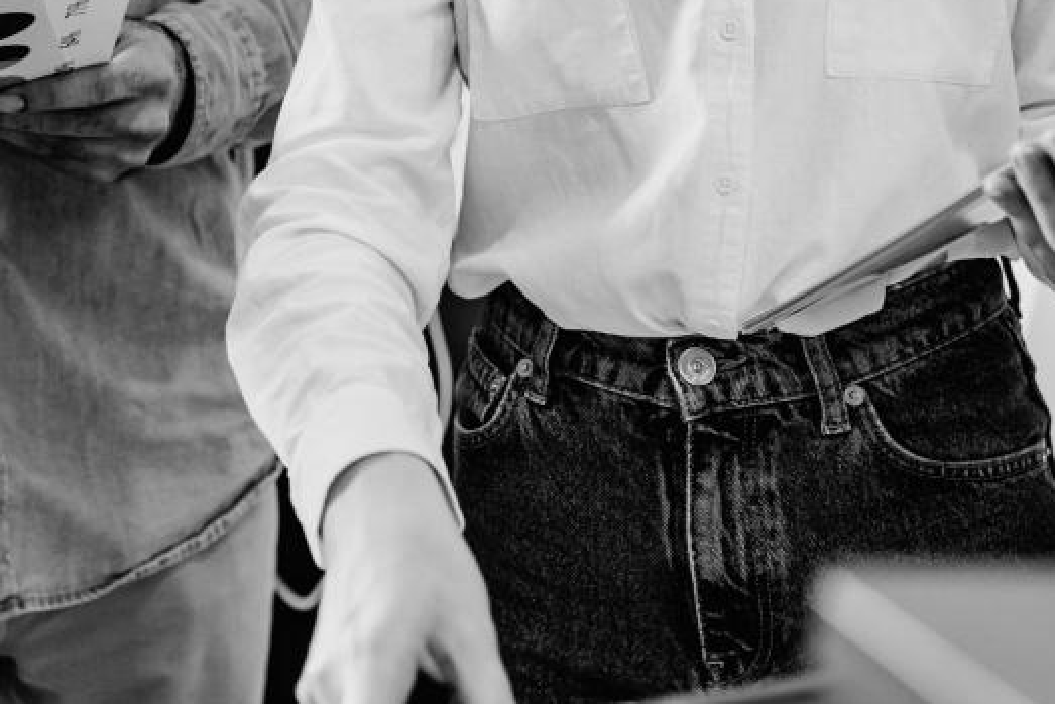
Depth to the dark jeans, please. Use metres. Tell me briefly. Its depth is about 1.32 metres.
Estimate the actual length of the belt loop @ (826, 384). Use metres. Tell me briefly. 0.05 metres or so.
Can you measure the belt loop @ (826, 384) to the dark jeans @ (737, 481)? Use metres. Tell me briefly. Straight line: 0.07 metres.
